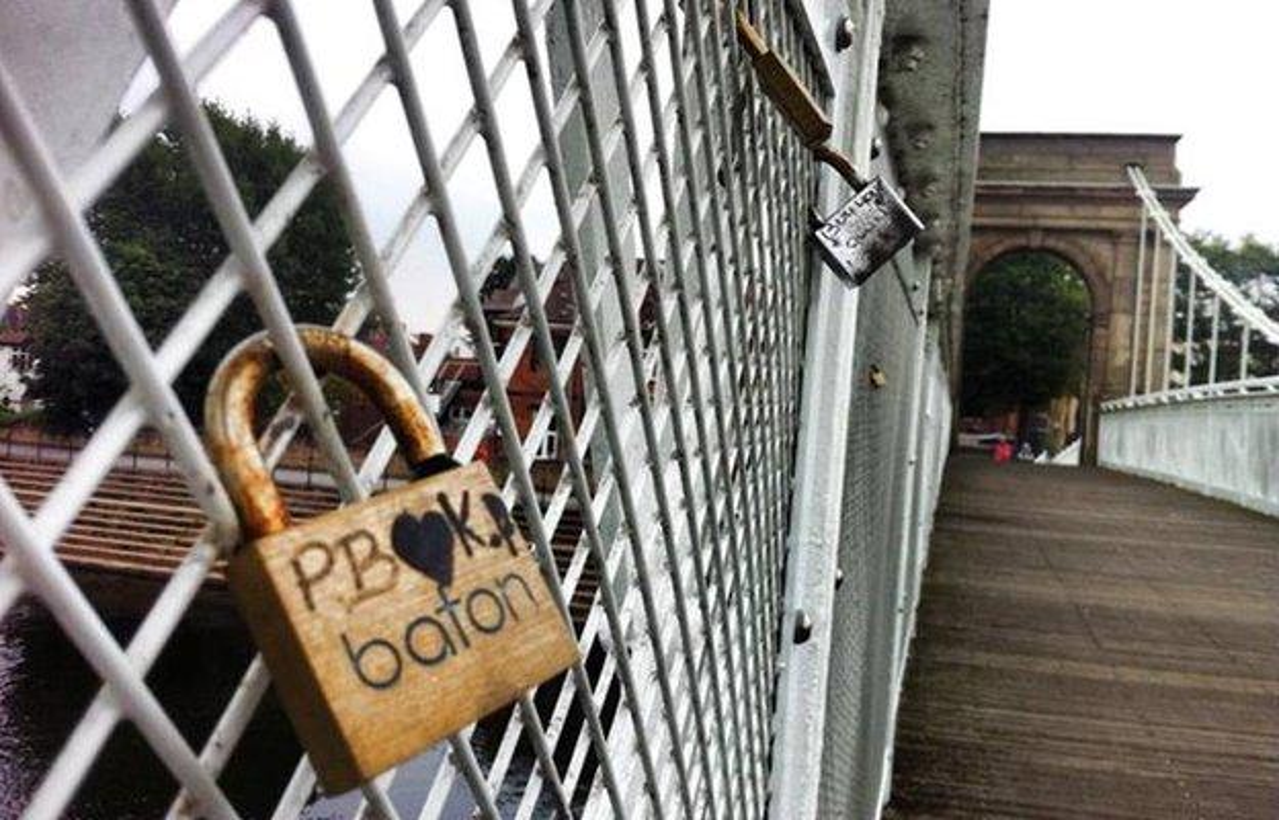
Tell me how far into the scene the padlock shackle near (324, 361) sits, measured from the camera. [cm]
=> Estimated at 30.6 centimeters.
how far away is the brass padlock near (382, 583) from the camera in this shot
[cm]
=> The brass padlock near (382, 583) sits about 30.2 centimeters away.
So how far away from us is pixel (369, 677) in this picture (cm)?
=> Roughly 30.0 centimeters.
